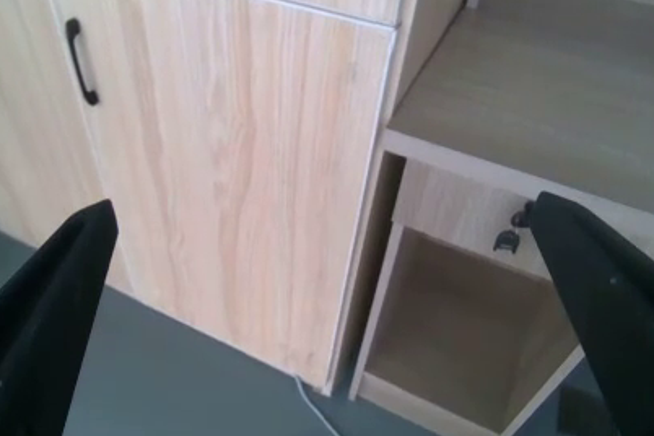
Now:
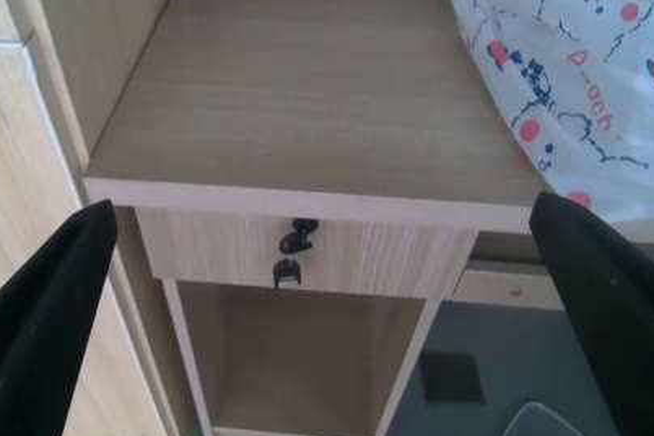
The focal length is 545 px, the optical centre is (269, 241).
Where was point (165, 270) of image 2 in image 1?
[402, 216]
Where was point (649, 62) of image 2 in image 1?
out of view
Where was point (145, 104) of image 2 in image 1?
[435, 90]
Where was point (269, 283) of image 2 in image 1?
[484, 250]
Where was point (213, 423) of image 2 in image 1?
[366, 368]
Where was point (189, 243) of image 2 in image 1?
[436, 199]
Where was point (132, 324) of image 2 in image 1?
[355, 253]
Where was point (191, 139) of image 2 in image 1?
[467, 122]
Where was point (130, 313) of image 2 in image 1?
[358, 242]
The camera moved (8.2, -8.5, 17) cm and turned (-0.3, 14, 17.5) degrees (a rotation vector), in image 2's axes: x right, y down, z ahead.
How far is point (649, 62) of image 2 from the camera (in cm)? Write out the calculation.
In image 1: out of view, so can't triangulate
Depth by eye ~ 35.4 cm
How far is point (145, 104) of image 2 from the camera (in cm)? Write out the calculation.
In image 1: (435, 90)
Lens distortion: small
Without the rotation = (435, 90) rotated by (0.3, -14, -17.5) degrees = (248, 70)
Parallax in x = 248 - 145 = 103 px
Pixels from centre = 248 - 269 = -21 px
Depth = (focal length * move right - pixels from centre * move ahead) / parallax = (545 * 8.2 - (-21) * 17) / 103 = (4469 - (-357)) / 103 = 4826 / 103 = 46.9 cm
